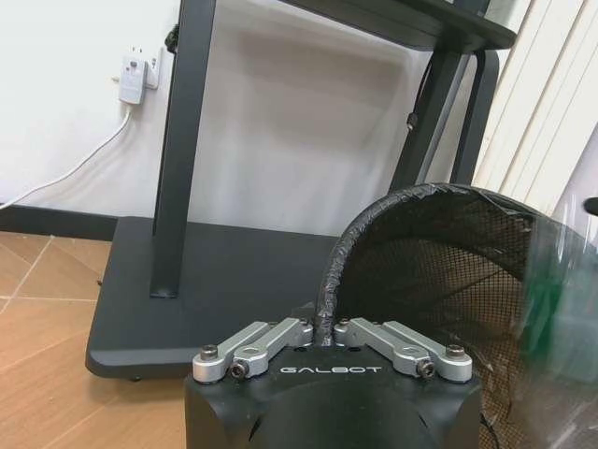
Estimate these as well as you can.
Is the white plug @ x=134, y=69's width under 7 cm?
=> yes
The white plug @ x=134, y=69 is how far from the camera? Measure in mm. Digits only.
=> 687
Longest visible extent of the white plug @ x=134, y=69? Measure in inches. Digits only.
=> 3.3
